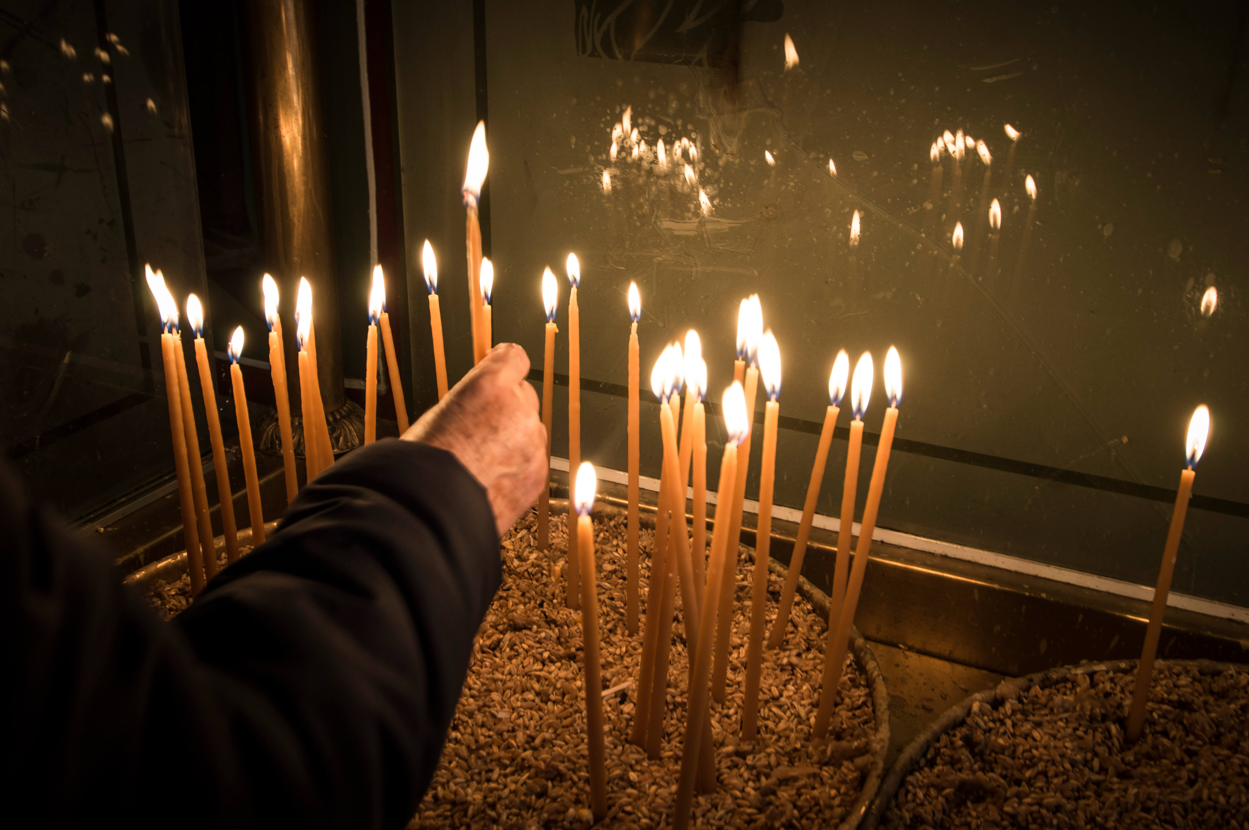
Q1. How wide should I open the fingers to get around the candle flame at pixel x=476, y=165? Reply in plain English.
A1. Approximately 10mm.

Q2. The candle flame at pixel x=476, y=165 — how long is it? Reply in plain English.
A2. Around 42mm, longest side.

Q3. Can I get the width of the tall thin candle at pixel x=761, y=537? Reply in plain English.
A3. About 6mm.

